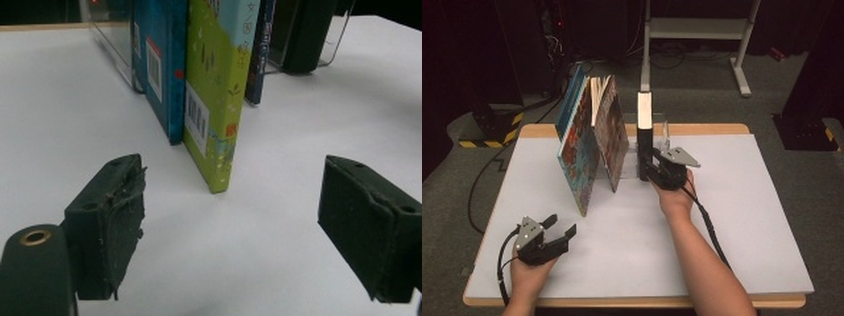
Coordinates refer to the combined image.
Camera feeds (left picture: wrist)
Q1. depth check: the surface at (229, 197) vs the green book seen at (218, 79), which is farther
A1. The farther one is the surface at (229, 197).

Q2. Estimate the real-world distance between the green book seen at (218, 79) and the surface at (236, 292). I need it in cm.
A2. Straight line: 10.0 centimetres.

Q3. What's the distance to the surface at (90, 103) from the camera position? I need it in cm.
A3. Around 25.2 centimetres.

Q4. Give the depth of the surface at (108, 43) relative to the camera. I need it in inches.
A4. 12.2 inches or so.

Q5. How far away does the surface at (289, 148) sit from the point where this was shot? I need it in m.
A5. Close to 0.237 metres.

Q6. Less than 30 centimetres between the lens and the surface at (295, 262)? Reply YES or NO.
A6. YES

